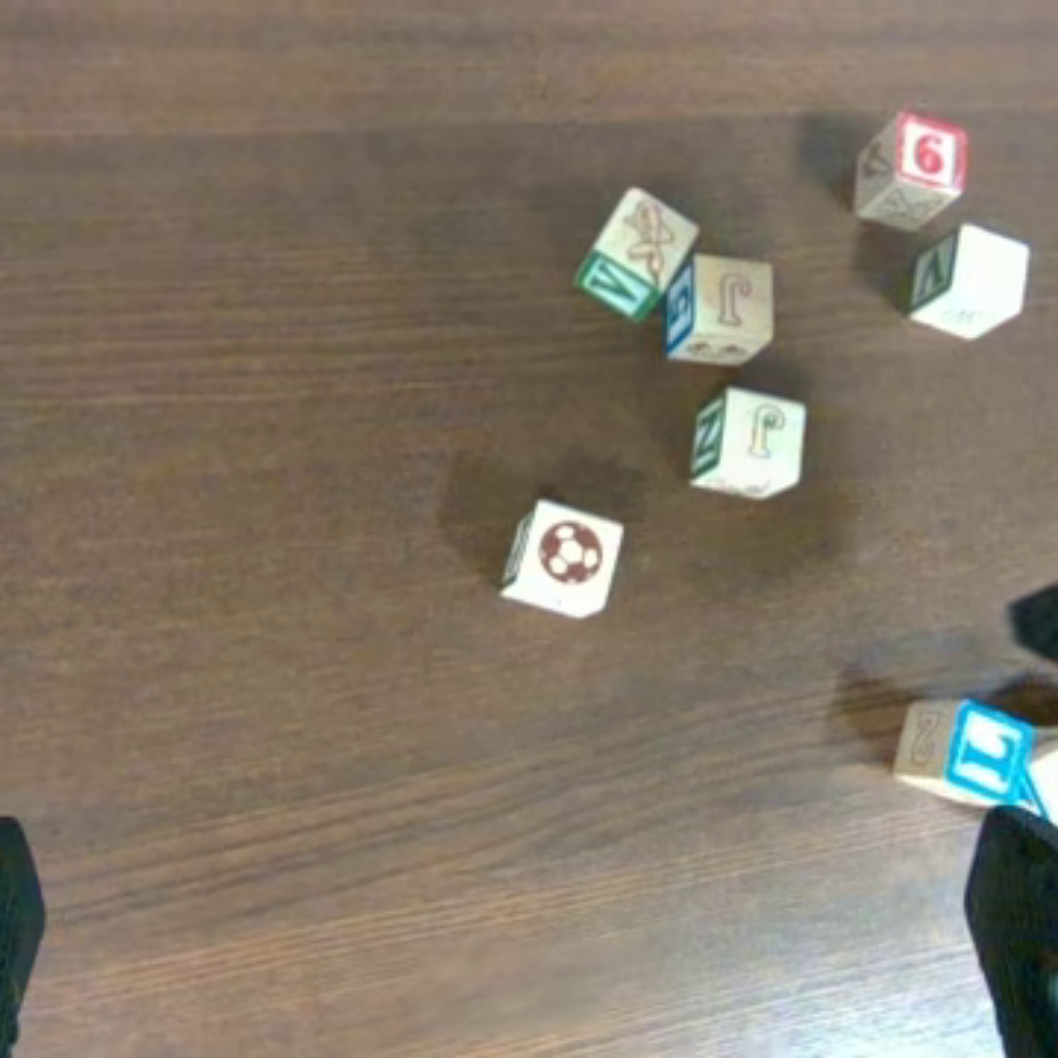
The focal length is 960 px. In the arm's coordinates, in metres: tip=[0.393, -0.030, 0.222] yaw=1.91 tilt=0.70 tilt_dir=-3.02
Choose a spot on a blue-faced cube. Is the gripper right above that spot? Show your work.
Blue-faced cube: at (991, 753)
Going straight down, the gripper lands at: (382, 780)
Error right in the image ≈ 0.212 m
Error up in the image ≈ 0.010 m
Image right, in the arm's axes = (cos(yaw), sin(yaw)) = (cos(1.91), sin(1.91)) = (-0.333, 0.943)
Image up, in the arm's axes = (-sin(yaw), cos(yaw)) = (-0.943, -0.333)
Move = error right × image right + error up × image up = 0.212 × (-0.333, 0.943) + 0.010 × (-0.943, -0.333) = (-0.080, 0.197) m
Goal = tip + move = (0.393, -0.030) + (-0.080, 0.197) = (0.313, 0.167) m
Length of the move = √((-0.080)² + 0.197²) = 0.213 m
Lined up (within 0.02 m)? 0.213 ≥ 0.02, so no
